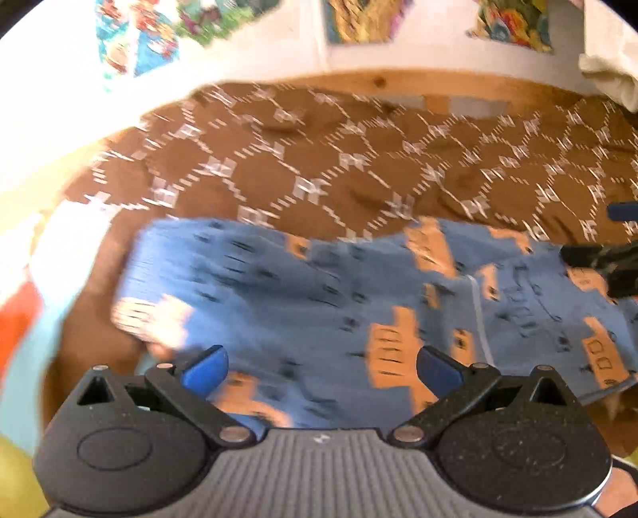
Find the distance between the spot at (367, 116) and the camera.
It's 40.4 centimetres away.
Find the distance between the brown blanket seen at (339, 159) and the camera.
It's 32.5 centimetres away.
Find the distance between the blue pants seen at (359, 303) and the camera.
It's 23.8 centimetres away.
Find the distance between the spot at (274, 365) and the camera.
It's 18.4 centimetres away.
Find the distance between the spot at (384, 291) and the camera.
It's 24.3 centimetres away.
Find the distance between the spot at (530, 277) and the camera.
It's 23.2 centimetres away.
